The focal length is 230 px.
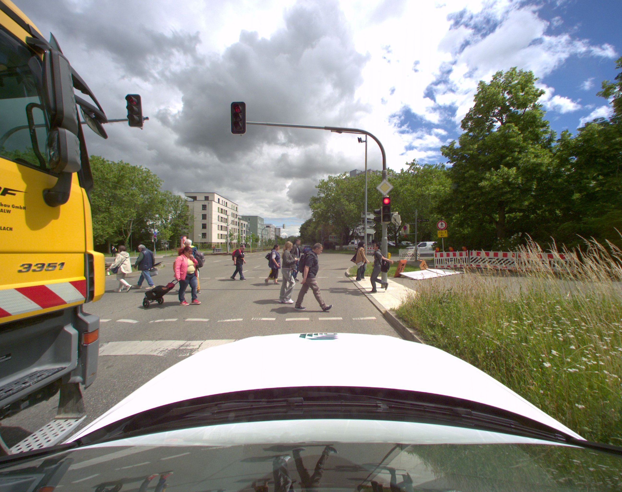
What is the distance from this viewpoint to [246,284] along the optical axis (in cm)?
911

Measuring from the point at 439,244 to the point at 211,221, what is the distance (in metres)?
67.6

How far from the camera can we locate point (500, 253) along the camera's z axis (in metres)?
13.0

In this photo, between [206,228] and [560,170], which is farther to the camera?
[206,228]

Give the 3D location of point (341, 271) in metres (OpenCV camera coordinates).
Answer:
(1.46, 1.50, 13.25)

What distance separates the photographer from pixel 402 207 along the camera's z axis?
32881 mm

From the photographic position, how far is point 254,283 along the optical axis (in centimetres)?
942

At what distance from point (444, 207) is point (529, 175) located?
4.73 metres

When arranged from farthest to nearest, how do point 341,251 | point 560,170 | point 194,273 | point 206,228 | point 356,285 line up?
point 206,228 → point 341,251 → point 560,170 → point 356,285 → point 194,273

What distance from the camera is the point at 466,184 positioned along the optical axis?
14.5 m

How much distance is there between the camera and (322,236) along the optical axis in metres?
57.9

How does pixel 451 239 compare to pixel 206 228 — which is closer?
pixel 451 239

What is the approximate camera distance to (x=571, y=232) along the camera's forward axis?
1166 centimetres

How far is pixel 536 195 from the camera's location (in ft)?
41.8

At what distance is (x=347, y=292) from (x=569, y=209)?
13.7 m

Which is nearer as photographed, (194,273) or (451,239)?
(194,273)

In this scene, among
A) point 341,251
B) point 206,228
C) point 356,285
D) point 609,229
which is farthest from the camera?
point 206,228

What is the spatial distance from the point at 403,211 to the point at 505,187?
26221 mm

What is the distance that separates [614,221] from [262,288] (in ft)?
49.3

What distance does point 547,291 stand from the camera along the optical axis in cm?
352

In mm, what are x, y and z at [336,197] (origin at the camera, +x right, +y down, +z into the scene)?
(3729, -7975, 40340)

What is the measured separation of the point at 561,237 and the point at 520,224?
3544mm

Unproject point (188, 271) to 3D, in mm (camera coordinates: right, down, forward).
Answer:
(-3322, 690, 6120)
